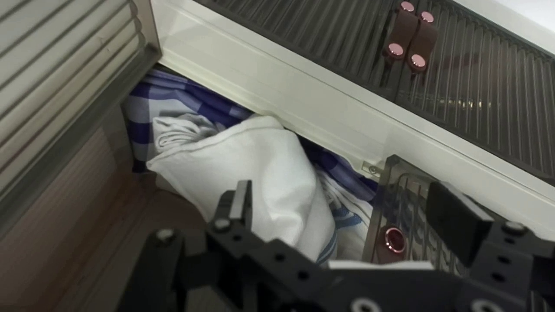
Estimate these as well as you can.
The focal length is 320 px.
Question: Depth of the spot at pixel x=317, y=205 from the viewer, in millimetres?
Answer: 248

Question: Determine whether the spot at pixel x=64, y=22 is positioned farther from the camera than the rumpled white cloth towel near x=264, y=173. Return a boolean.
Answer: false

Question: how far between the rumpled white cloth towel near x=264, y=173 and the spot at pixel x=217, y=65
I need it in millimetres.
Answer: 92

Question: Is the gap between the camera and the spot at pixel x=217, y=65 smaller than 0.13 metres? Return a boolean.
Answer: false

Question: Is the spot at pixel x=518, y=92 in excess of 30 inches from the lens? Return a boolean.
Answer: false

